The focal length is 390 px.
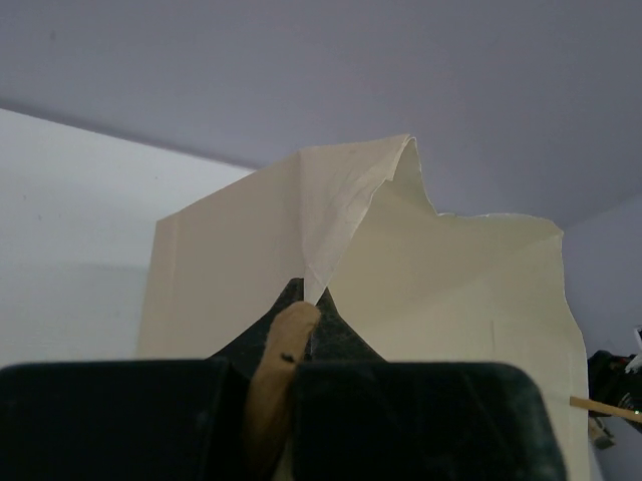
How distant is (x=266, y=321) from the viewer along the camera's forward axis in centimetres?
10.3

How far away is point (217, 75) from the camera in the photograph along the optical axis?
0.459 metres

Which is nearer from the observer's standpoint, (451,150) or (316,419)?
(316,419)

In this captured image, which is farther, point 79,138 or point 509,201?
point 509,201

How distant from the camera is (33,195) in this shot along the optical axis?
1.470 ft

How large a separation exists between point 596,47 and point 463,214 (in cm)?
39.2

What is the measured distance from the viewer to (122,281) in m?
0.456

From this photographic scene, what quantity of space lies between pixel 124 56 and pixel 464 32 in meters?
0.374

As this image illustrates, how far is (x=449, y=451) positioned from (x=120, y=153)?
584mm

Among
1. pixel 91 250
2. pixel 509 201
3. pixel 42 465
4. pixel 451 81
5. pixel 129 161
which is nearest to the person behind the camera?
pixel 42 465

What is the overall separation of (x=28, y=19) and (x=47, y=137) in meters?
0.142

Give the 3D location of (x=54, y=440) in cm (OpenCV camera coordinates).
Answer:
(-2.1, 1.5, 3.1)

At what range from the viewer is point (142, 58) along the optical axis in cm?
43.1

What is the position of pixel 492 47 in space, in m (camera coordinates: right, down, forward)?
(0.192, -0.227, 0.445)

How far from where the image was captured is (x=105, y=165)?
1.658ft

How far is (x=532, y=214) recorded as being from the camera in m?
0.821

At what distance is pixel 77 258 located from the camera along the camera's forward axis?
0.443 m

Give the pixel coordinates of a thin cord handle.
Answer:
[602, 406]
